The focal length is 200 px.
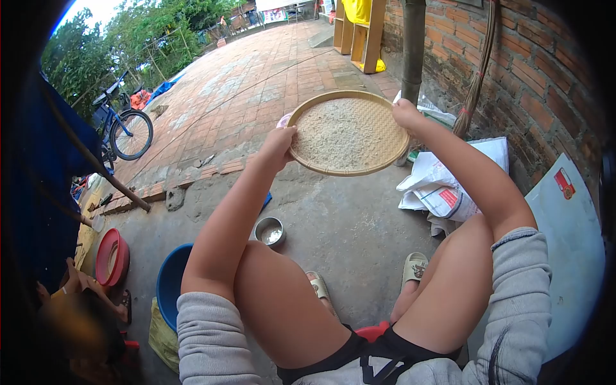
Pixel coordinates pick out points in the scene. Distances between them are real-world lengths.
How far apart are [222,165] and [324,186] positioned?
58.9cm

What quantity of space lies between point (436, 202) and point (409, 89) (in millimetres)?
401

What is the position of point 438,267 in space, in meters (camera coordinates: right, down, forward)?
(0.246, 0.147, 0.308)

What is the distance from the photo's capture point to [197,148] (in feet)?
4.32

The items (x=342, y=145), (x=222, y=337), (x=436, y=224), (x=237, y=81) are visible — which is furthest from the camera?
(x=237, y=81)

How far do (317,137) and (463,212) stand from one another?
1.621 feet

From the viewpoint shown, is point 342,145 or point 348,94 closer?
point 342,145

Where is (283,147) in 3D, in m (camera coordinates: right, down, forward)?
(-0.055, -0.083, 0.367)

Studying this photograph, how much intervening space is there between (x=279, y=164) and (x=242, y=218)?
131 millimetres

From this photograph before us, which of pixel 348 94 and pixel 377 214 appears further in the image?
pixel 377 214

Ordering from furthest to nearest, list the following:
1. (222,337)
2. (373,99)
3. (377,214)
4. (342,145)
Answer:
(377,214)
(373,99)
(342,145)
(222,337)

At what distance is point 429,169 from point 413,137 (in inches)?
16.88

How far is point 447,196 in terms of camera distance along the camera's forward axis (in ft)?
1.91

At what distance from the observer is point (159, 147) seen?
1.51 m

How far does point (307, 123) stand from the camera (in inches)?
17.41

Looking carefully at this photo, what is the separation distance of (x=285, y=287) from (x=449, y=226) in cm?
68.3

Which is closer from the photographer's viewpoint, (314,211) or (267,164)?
(267,164)

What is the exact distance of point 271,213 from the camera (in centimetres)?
90.9

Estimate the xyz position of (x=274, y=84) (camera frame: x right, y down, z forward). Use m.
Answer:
(-0.362, -1.014, 1.661)

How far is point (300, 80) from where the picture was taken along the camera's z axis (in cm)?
162.3

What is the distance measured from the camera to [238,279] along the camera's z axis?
0.27 metres

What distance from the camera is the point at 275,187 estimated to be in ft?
3.15

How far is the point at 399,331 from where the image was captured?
32.1cm
